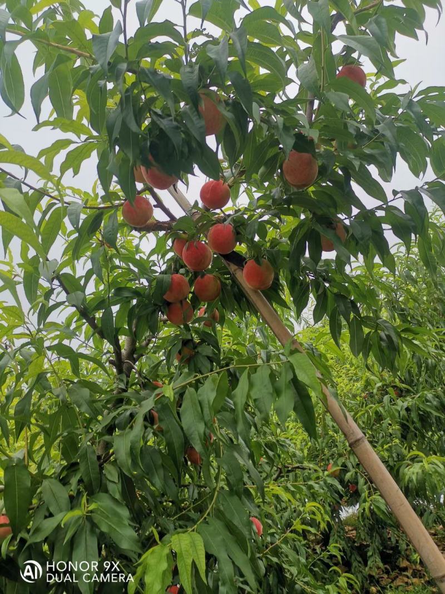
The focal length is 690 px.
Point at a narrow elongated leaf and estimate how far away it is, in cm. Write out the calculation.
Position in the image: (17, 495)
Endpoints: (16, 464), (17, 533)
Apparent size = √((17 − 16)² + (533 − 464)²) = 69 px
Actual size ≈ 12.0 cm
Distance from the camera = focal length × actual size ÷ apparent size = 690 × 12.0 ÷ 69 = 120.0 cm
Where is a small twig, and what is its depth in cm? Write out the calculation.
Position in the image: (53, 44)
Endpoints: (6, 29), (92, 56)
Apparent size = √((92 − 6)² + (56 − 29)²) = 90 px
Actual size ≈ 14.3 cm
Distance from the camera = focal length × actual size ÷ apparent size = 690 × 14.3 ÷ 90 = 109.6 cm
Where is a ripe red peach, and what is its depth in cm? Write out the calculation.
Position in the image: (211, 113)
Endpoints: (207, 91), (214, 133)
Apparent size = √((214 − 207)² + (133 − 91)²) = 43 px
Actual size ≈ 7.0 cm
Distance from the camera = focal length × actual size ÷ apparent size = 690 × 7.0 ÷ 43 = 112.3 cm
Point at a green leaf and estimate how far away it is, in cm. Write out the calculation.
Position in the image: (241, 402)
Endpoints: (240, 434), (245, 369)
Apparent size = √((245 − 240)² + (434 − 369)²) = 65 px
Actual size ≈ 10.8 cm
Distance from the camera = focal length × actual size ÷ apparent size = 690 × 10.8 ÷ 65 = 114.6 cm
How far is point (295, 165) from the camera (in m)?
1.188
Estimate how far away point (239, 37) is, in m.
0.959
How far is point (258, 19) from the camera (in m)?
1.030
